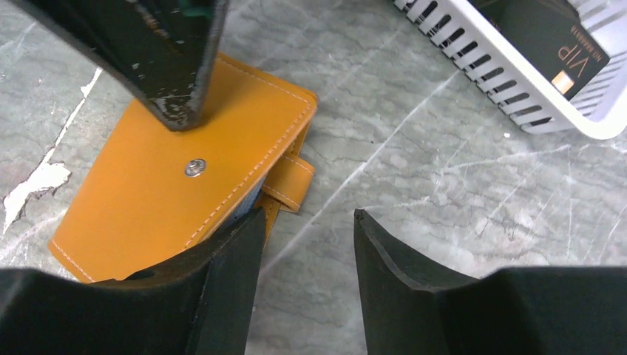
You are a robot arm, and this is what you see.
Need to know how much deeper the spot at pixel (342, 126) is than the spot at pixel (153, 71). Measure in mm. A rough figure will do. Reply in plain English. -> My estimate is 64 mm.
